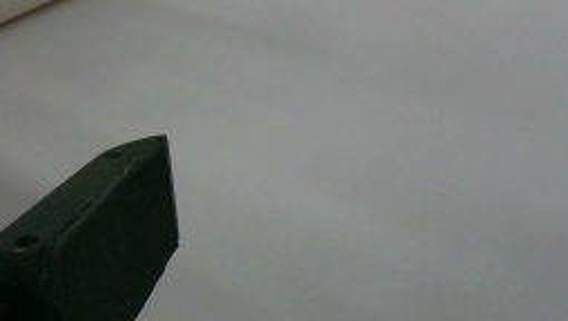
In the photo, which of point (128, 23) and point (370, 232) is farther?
point (128, 23)

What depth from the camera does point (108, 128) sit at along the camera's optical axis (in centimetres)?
24.9

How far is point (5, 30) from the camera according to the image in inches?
13.29

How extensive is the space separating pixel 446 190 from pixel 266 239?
0.075m

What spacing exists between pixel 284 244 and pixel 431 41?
161 mm

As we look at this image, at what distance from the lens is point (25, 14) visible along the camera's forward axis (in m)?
0.354

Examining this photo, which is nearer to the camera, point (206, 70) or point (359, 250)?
point (359, 250)

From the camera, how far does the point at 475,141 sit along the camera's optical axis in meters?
0.211

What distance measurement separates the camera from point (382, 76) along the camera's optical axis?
255 mm

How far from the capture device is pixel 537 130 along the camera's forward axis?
8.33 inches

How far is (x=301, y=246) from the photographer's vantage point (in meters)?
0.184

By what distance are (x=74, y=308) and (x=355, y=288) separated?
0.373 feet

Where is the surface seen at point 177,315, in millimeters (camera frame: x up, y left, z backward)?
(-51, 35, -171)

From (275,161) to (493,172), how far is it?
9.5 cm

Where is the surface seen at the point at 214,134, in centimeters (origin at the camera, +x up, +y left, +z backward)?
(1.3, 3.2, -23.6)

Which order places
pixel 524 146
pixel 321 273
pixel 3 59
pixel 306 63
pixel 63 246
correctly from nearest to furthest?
pixel 63 246, pixel 321 273, pixel 524 146, pixel 306 63, pixel 3 59

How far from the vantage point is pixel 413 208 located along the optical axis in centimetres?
18.9

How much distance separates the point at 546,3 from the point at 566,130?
13.1cm

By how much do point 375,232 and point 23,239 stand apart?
0.134 metres

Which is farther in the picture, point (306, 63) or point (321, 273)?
point (306, 63)

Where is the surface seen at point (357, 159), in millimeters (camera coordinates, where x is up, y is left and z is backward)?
(1, -33, -213)

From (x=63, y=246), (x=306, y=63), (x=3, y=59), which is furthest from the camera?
(x=3, y=59)

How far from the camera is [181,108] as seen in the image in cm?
25.5
